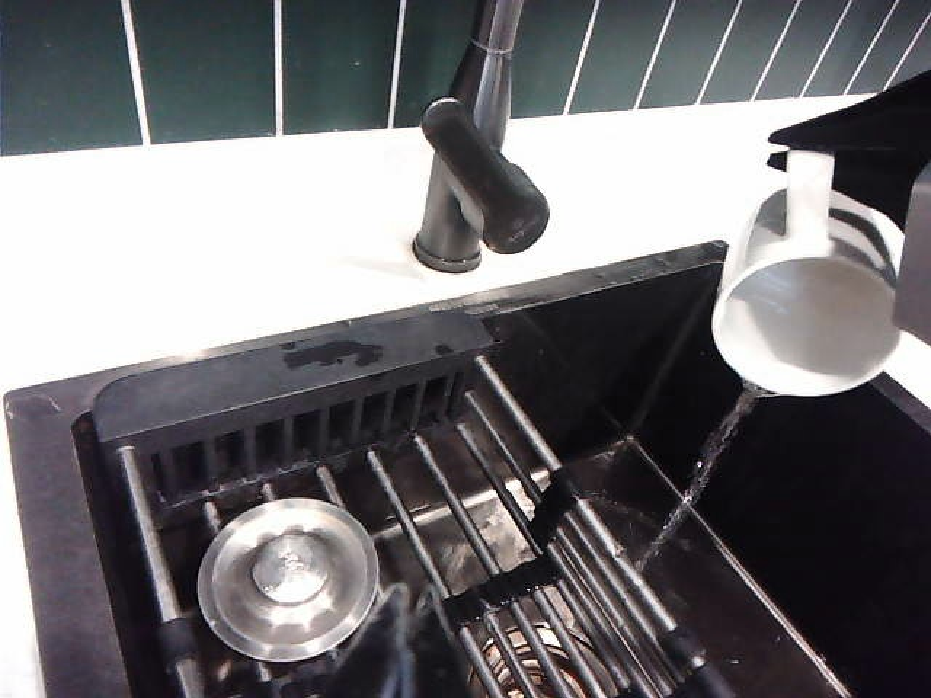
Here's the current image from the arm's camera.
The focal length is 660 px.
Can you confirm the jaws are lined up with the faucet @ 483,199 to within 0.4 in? no
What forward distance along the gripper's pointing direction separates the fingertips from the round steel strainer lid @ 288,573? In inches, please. about 6.5 in
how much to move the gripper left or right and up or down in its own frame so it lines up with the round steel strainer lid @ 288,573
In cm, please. 8.5 cm left / 17.4 cm down
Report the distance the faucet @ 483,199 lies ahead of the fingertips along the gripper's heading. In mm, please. about 281 mm
